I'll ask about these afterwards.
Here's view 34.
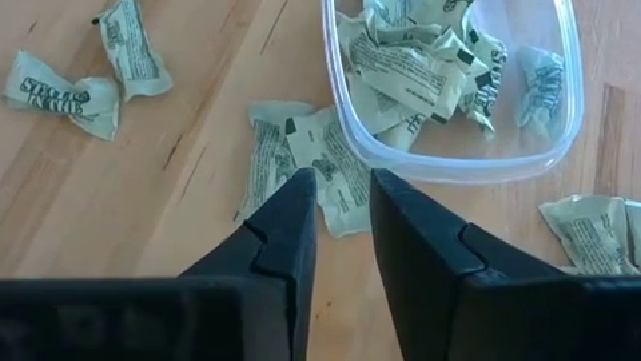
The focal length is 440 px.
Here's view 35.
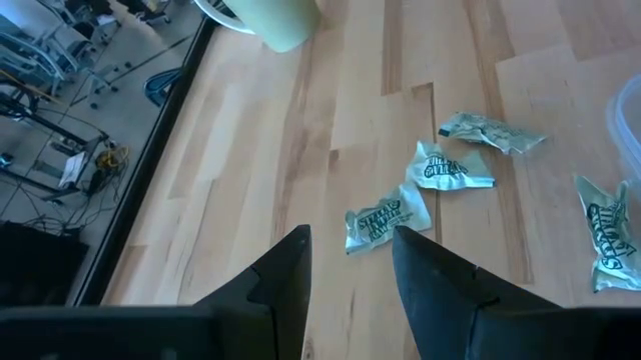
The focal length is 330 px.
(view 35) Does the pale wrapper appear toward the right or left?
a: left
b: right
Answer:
b
